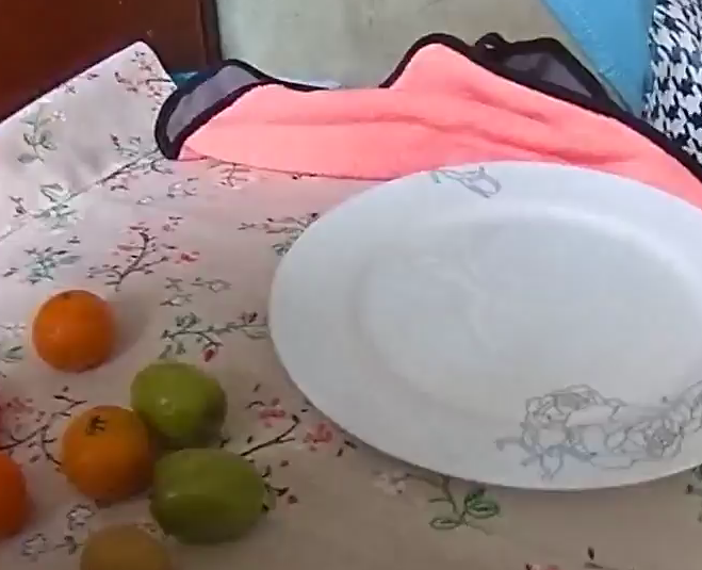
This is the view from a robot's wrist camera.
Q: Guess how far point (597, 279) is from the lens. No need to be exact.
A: ~13 inches
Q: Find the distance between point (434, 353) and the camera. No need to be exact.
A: ~11 inches
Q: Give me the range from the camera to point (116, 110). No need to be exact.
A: ~19 inches
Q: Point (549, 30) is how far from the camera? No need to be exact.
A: ~17 inches
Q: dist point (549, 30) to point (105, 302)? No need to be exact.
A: ~11 inches
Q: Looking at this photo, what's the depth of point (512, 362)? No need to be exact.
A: ~11 inches
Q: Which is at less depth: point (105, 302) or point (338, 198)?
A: point (105, 302)
